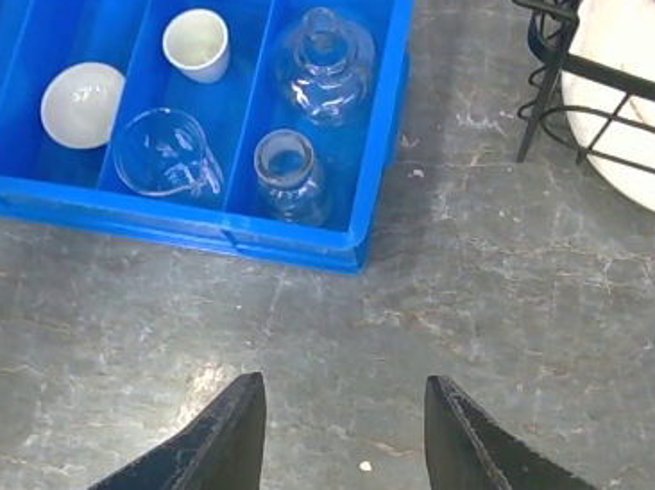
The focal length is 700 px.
Input: Need the left-right offset of the white round dish at 83,95 wrt the fingertips. Tell me briefly.
Output: Looks like 7.3 in to the left.
Input: Along the gripper's pointing direction, how far is the fingertip plane from the tiny white cup at 195,42? Tell me briefly.
Output: Around 14.6 in to go.
Input: Report the distance the white round dish at 83,95 lies ahead of the fingertips along the gripper's heading. Tell me briefly.
Output: 13.6 in forward.
